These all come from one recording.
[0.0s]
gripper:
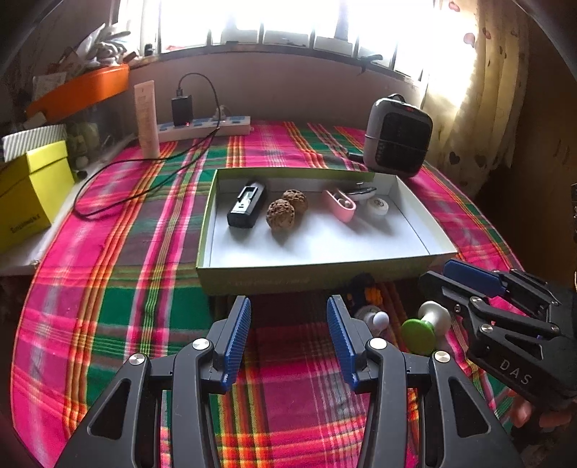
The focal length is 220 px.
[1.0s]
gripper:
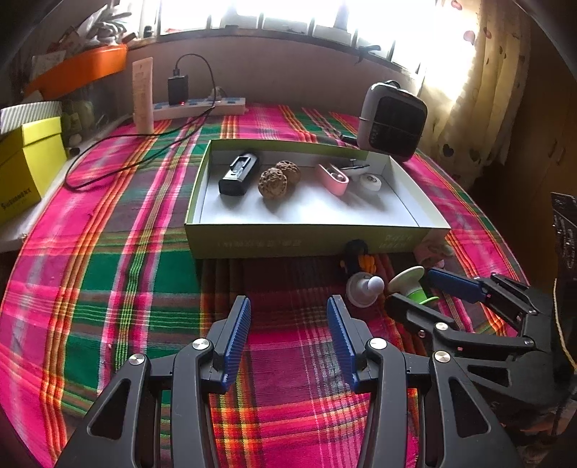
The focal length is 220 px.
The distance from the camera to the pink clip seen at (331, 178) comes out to 0.23 m.
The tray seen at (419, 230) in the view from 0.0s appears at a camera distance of 0.24 m.
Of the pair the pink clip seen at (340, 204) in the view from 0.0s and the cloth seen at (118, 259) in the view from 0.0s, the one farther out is the pink clip.
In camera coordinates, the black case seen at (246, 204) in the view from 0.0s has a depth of 0.22 m.
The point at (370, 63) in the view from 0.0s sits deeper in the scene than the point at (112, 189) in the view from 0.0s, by 0.21 m.
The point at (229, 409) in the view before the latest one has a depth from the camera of 0.11 m.
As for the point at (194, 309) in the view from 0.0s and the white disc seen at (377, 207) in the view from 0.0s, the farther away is the white disc seen at (377, 207) in the view from 0.0s.
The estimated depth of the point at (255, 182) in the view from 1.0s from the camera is 0.23 m.
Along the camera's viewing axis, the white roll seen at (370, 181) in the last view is 0.24 m out.
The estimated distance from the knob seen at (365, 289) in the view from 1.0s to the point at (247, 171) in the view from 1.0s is 0.15 m.
